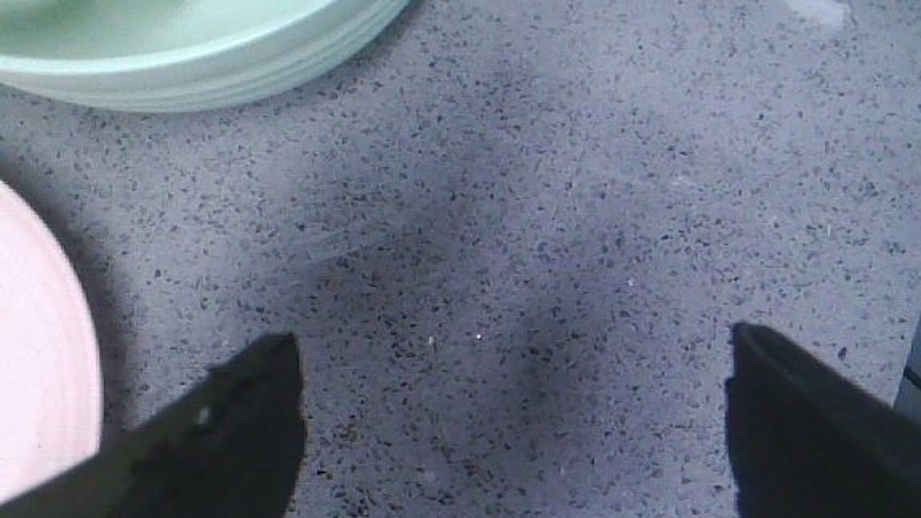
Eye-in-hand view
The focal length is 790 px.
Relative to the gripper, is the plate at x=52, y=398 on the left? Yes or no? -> Yes.
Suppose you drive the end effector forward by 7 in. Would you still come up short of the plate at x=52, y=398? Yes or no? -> No.
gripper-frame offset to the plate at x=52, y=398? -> 5.2 in left, then 2.5 in down, then 4.0 in forward.
